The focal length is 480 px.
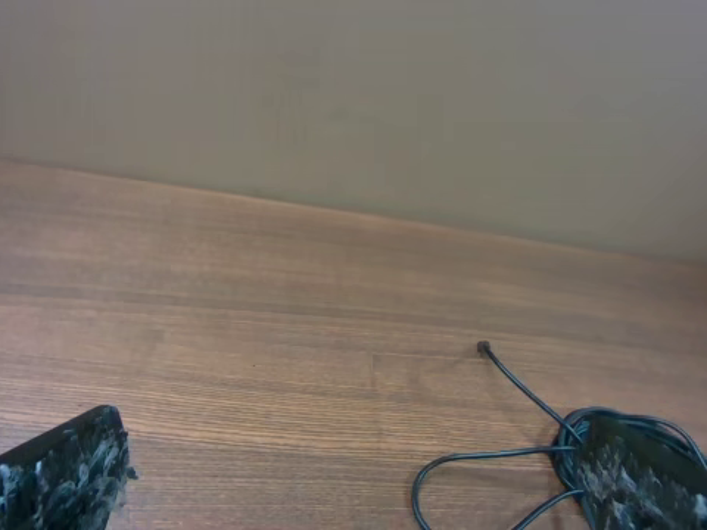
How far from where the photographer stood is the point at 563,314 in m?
0.502

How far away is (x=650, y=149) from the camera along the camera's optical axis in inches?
24.47

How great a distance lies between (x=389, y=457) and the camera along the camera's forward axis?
303 millimetres

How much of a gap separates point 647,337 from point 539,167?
252 millimetres

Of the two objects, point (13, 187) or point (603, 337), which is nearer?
point (603, 337)

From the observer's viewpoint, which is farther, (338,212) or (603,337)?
(338,212)

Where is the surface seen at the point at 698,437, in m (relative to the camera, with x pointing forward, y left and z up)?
(0.374, -0.276, -0.138)

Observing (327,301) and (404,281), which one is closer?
(327,301)

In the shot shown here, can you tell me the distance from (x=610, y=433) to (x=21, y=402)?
0.322 meters

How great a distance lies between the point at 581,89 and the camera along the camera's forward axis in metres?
0.577

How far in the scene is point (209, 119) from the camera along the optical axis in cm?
57.0

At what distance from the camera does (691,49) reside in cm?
56.1

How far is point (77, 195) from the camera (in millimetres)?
526

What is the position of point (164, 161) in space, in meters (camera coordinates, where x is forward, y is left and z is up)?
(0.593, 0.234, 0.128)

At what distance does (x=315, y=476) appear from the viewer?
0.281 metres

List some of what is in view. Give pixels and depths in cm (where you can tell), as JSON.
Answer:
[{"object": "cables", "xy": [570, 437]}, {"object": "plain wall", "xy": [360, 89], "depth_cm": 56.1}]

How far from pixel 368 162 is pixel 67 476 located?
0.560 metres

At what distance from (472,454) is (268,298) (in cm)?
21.4
